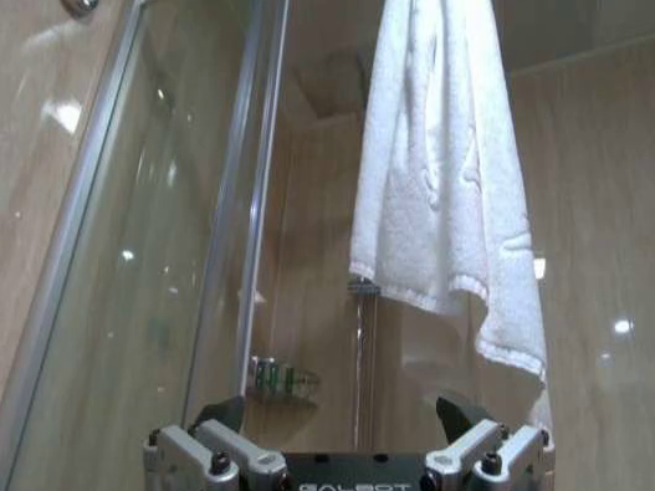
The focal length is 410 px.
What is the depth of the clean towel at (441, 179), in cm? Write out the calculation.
Actual size ≈ 25.4 cm
Edge pixels: (359, 191), (520, 169)
Size in pixels = sqrt((520 - 359)^2 + (191 - 169)^2) = 162 px
Distance = focal length * actual size / size in pixels = 410 * 25.4 / 162 = 64.3 cm
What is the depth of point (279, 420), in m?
1.494
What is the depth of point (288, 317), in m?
1.625
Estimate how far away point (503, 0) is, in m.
1.347
